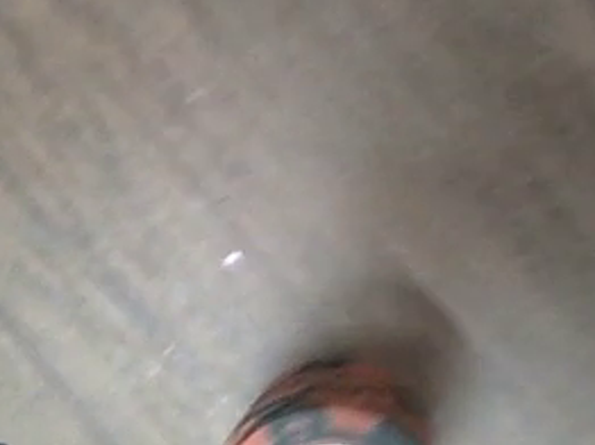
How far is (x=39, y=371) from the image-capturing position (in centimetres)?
19.7

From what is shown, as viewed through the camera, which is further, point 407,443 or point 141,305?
point 141,305

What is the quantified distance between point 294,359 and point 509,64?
2.96 inches

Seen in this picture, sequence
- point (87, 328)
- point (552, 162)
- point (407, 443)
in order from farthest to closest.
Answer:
point (87, 328) > point (552, 162) > point (407, 443)

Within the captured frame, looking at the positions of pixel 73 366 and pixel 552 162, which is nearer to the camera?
pixel 552 162

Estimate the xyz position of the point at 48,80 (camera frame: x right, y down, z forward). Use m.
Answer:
(-0.053, -0.030, 0.189)

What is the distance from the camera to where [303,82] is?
0.592ft

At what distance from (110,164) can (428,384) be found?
3.19 inches

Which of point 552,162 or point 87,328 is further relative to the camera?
point 87,328

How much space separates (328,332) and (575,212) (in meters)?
0.056

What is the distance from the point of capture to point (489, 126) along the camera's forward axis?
0.576 feet

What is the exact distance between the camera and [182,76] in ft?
0.605

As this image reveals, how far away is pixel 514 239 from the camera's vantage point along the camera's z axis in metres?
0.177

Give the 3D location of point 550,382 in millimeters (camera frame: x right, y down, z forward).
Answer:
(51, 32, 179)

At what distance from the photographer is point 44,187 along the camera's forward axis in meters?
0.192

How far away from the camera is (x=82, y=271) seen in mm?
193

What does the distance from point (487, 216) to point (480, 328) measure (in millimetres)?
23

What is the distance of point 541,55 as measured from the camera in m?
0.172

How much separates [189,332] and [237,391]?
0.053ft

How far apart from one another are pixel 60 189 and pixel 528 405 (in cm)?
10.8

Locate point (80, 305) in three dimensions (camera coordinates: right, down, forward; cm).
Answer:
(-4.7, 1.8, 19.4)

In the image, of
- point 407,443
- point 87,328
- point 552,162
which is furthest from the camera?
point 87,328

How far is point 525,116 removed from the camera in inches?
6.85
